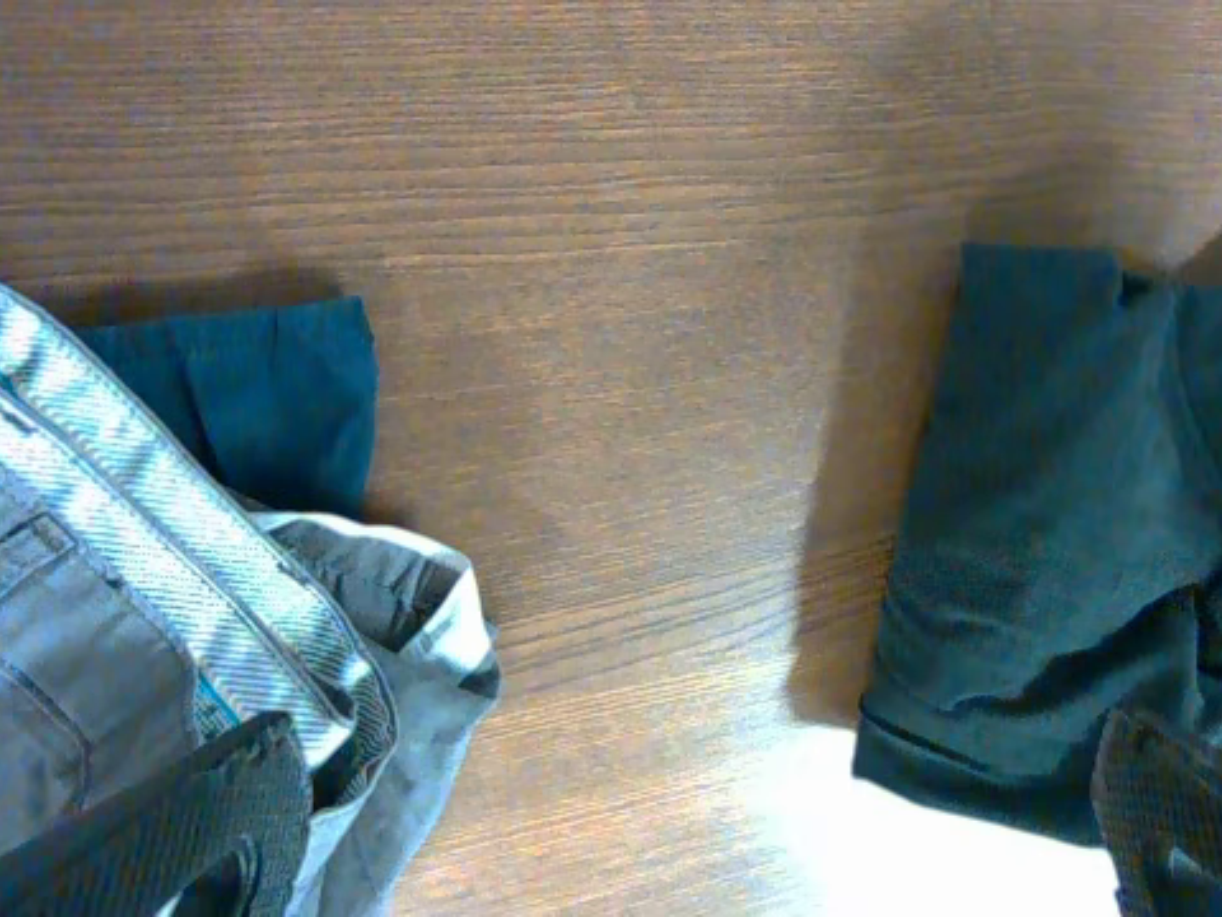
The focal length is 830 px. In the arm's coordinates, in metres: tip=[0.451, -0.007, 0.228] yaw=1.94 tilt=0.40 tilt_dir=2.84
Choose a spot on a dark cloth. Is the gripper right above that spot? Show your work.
Dark cloth: at (255, 380)
Going straight down, the gripper lands at: (550, 461)
Offset right in the picture ≈ -0.098 m
Offset up in the picture ≈ 0.033 m
Picture right, in the arm's axes = (cos(yaw), sin(yaw)) = (cos(1.94), sin(1.94)) = (-0.361, 0.933)
Picture up, in the arm's axes = (-sin(yaw), cos(yaw)) = (-0.933, -0.361)
Move = offset right × picture right + offset up × picture up = -0.098 × (-0.361, 0.933) + 0.033 × (-0.933, -0.361) = (0.005, -0.103) m
Target = tip + move = (0.451, -0.007) + (0.005, -0.103) = (0.456, -0.110) m
Length of the move = √(0.005² + (-0.103)²) = 0.103 m
Lined up (within 0.02 m)? 0.103 ≥ 0.02, so no
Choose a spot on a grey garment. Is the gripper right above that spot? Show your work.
Grey garment: at (395, 576)
Going straight down, the gripper lands at: (550, 461)
Offset right in the picture ≈ -0.057 m
Offset up in the picture ≈ -0.036 m
Picture right, in the arm's axes = (cos(yaw), sin(yaw)) = (cos(1.94), sin(1.94)) = (-0.361, 0.933)
Picture up, in the arm's axes = (-sin(yaw), cos(yaw)) = (-0.933, -0.361)
Move = offset right × picture right + offset up × picture up = -0.057 × (-0.361, 0.933) + (-0.036) × (-0.933, -0.361) = (0.054, -0.040) m
Target = tip + move = (0.451, -0.007) + (0.054, -0.040) = (0.505, -0.047) m
Length of the move = √(0.054² + (-0.040)²) = 0.067 m
Lined up (within 0.02 m)? 0.067 ≥ 0.02, so no
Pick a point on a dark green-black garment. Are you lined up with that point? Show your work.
Dark green-black garment: at (1167, 411)
Going straight down, the gripper lands at: (550, 461)
Offset right in the picture ≈ 0.261 m
Offset up in the picture ≈ 0.019 m
Picture right, in the arm's axes = (cos(yaw), sin(yaw)) = (cos(1.94), sin(1.94)) = (-0.361, 0.933)
Picture up, in the arm's axes = (-sin(yaw), cos(yaw)) = (-0.933, -0.361)
Move = offset right × picture right + offset up × picture up = 0.261 × (-0.361, 0.933) + 0.019 × (-0.933, -0.361) = (-0.112, 0.237) m
Target = tip + move = (0.451, -0.007) + (-0.112, 0.237) = (0.339, 0.230) m
Length of the move = √((-0.112)² + 0.237²) = 0.262 m
Lined up (within 0.02 m)? 0.262 ≥ 0.02, so no
